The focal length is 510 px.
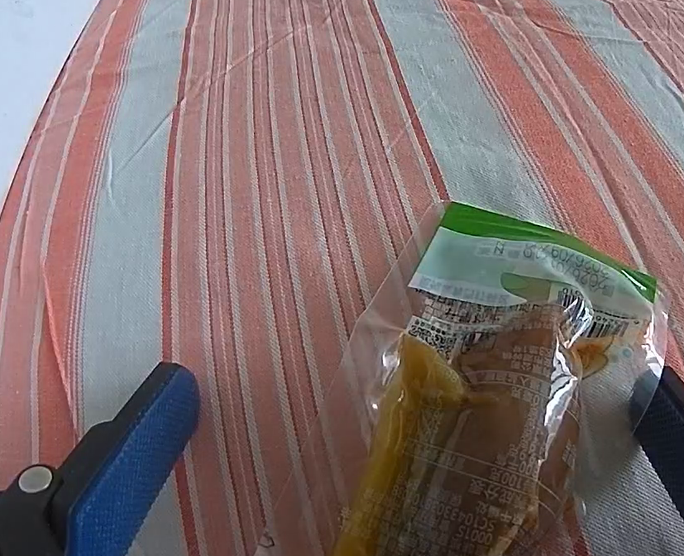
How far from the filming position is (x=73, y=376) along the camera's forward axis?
12.3 cm

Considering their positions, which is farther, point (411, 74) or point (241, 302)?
point (411, 74)

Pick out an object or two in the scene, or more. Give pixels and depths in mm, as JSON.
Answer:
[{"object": "green-topped pouch", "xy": [480, 408], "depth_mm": 91}]

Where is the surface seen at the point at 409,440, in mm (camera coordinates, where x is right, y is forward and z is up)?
(12, 91, -30)

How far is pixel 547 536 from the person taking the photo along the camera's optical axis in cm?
9.2

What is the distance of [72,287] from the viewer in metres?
0.137

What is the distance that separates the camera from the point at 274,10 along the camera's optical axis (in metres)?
0.199

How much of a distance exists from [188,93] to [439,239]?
113mm

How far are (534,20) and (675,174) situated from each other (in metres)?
0.093

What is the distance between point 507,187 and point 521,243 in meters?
0.024

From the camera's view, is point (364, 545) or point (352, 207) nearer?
point (364, 545)

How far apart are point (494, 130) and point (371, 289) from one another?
6.7 centimetres

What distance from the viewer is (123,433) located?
0.086 m

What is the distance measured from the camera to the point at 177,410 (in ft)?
0.344

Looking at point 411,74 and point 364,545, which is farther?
point 411,74

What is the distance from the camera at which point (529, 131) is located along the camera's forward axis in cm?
14.8

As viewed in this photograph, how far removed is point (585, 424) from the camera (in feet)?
0.338

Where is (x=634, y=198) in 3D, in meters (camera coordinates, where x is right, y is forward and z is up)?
(0.086, 0.131, 0.022)
